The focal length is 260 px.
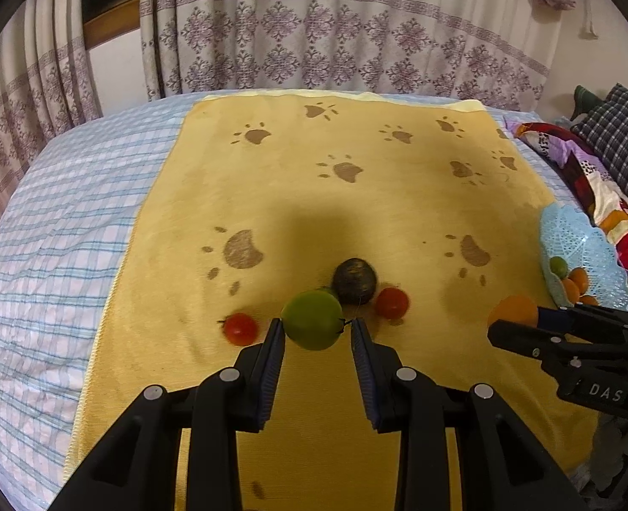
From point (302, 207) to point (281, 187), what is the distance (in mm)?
40

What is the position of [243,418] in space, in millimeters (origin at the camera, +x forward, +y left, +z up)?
(64, 21, -48)

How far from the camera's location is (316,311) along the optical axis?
0.384 feet

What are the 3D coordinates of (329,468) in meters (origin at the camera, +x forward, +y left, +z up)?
(0.133, -0.010, -0.143)

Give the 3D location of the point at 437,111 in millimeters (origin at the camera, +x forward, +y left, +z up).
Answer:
(461, -268, 317)

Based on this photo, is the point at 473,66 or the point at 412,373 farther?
the point at 473,66

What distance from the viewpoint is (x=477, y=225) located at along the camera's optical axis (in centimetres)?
28.2

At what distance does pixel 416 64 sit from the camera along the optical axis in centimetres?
65.3

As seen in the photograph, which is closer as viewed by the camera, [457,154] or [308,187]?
[308,187]

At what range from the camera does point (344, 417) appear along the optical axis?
16.0 cm

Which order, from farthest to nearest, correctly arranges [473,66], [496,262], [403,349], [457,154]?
[473,66] → [457,154] → [496,262] → [403,349]

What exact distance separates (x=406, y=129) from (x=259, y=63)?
549 mm

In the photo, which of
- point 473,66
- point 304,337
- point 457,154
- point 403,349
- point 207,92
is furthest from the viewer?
point 473,66

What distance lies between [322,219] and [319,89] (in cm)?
65.0

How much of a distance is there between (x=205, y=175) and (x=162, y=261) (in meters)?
0.135

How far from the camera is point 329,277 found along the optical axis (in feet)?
0.759

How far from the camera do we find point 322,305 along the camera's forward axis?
11.9cm

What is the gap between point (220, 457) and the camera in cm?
4.4

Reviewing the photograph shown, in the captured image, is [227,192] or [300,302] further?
[227,192]

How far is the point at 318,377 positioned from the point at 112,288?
215 mm

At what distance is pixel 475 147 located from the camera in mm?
399

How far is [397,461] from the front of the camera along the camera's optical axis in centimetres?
13.6

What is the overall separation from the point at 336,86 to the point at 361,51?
0.164 metres
